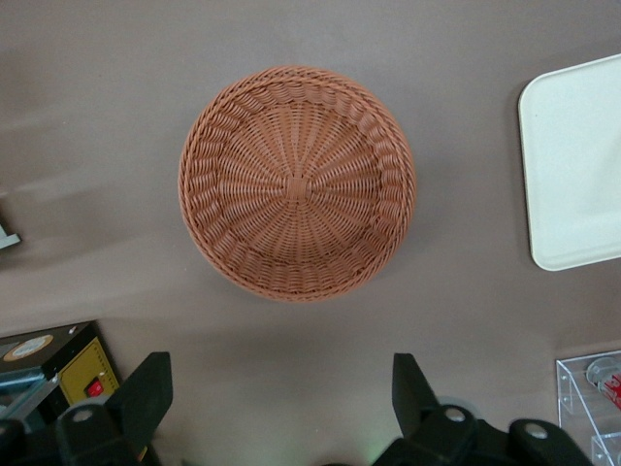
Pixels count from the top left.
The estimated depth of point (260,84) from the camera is 424 millimetres.
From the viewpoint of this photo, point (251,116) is 474 millimetres away.
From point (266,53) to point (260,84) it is 70 millimetres.
